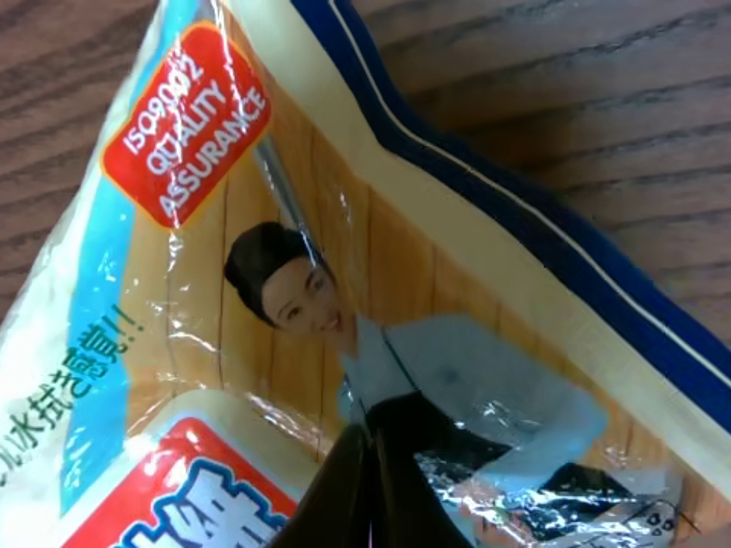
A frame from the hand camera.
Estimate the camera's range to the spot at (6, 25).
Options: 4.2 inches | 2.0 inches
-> 4.2 inches
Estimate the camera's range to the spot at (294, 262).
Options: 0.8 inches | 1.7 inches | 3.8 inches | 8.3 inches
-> 3.8 inches
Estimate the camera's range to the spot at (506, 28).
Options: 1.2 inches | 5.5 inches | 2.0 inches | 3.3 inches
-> 3.3 inches
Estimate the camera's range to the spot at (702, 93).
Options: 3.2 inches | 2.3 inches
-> 3.2 inches
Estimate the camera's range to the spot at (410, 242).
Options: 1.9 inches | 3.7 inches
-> 3.7 inches
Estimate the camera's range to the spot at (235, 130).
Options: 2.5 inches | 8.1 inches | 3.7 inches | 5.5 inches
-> 3.7 inches
